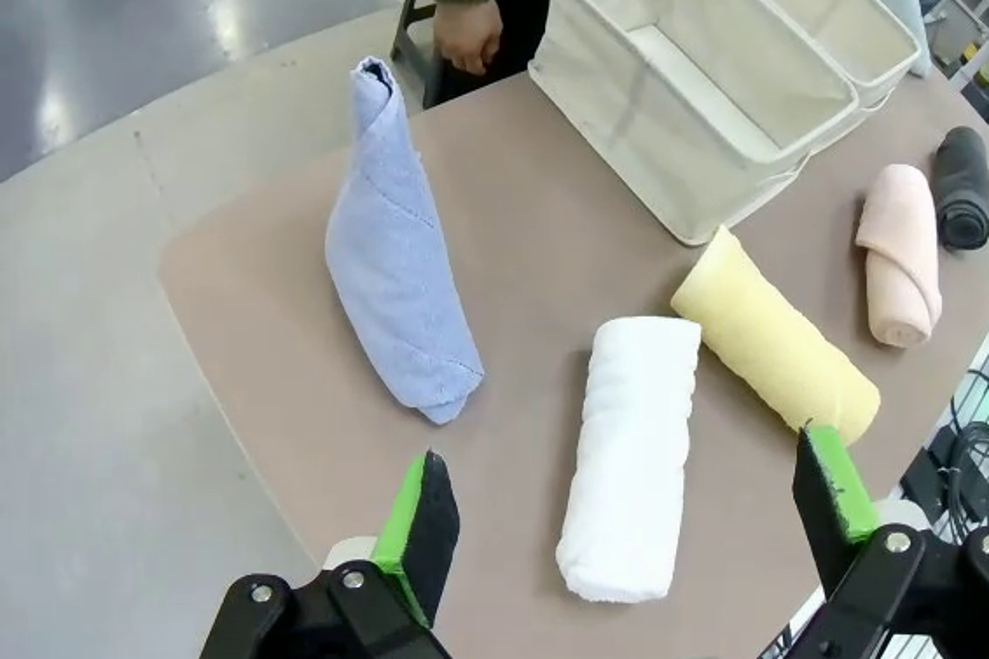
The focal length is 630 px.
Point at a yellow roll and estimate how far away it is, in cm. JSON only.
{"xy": [762, 338], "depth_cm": 51.6}
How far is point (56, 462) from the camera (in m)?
1.053
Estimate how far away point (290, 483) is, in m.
0.433
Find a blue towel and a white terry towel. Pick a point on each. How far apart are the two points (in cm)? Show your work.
Blue towel: at (387, 249), depth ~ 42.1 cm
White terry towel: at (615, 554), depth ~ 40.4 cm
Offset in the image plane ~ 26.1 cm
Depth offset = 42.1 - 40.4 = 1.7 cm
Distance = sqrt(offset in the image plane**2 + depth offset**2) = sqrt(26.1**2 + 1.7**2) = 26.2 cm
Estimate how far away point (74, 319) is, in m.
1.200
